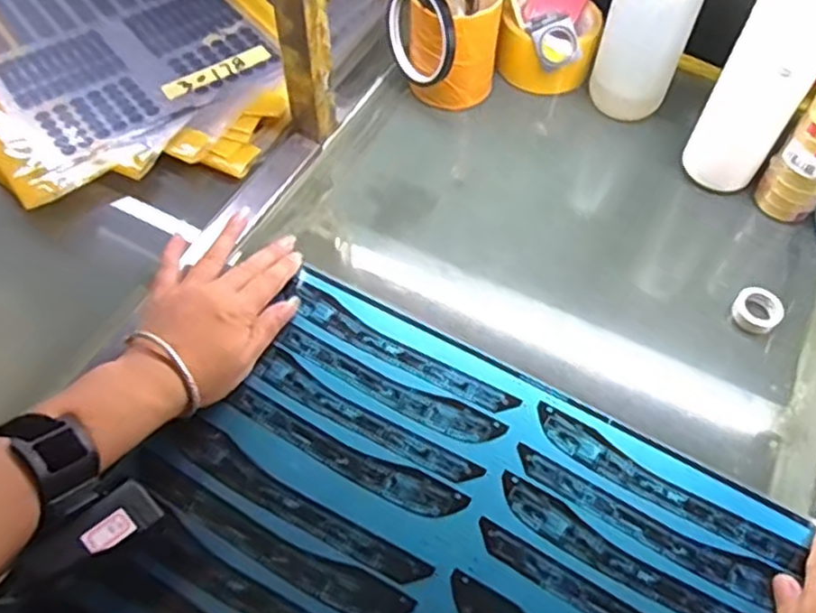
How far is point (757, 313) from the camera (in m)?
0.55
